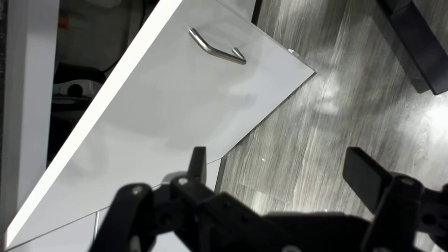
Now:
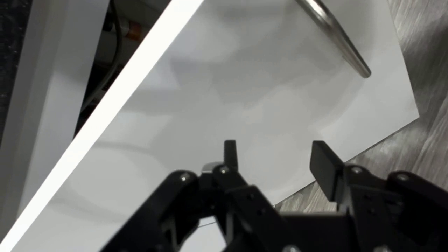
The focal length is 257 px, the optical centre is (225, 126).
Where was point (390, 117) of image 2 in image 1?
[288, 76]
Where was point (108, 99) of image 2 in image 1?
[99, 100]
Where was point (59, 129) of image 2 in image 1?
[38, 124]
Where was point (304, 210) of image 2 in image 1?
[245, 158]
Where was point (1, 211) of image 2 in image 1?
[11, 190]
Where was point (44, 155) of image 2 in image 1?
[32, 145]
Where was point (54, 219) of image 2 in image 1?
[64, 182]
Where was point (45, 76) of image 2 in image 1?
[23, 86]
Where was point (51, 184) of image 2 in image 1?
[63, 157]
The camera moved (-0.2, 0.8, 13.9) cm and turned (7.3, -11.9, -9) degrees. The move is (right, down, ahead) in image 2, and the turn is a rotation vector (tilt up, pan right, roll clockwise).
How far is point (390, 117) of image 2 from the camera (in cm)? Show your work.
Match in image 1: (288, 76)
Lens distortion: small
Without the rotation = (288, 76) rotated by (-7.3, 11.9, 9) degrees = (352, 122)
Parallax in x = 352 − 390 = -38 px
Pixels from centre = 352 − 225 = 127 px
Depth = (focal length × move right − pixels from centre × move ahead) ÷ parallax = (257 × (-0.2) − 127 × 13.9) ÷ (-38) = (-51.4 − 1765.3) ÷ (-38) = -1816.7 ÷ (-38) = 47.8 cm
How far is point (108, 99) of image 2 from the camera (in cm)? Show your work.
Match in image 1: (99, 100)
Lens distortion: small
Without the rotation = (99, 100) rotated by (-7.3, 11.9, 9) degrees = (163, 120)
Parallax in x = 163 − 108 = 55 px
Pixels from centre = 163 − 225 = -62 px
Depth = (focal length × move right − pixels from centre × move ahead) ÷ parallax = (257 × (-0.2) − (-62) × 13.9) ÷ 55 = (-51.4 − (-861.8)) ÷ 55 = 810.4 ÷ 55 = 14.7 cm
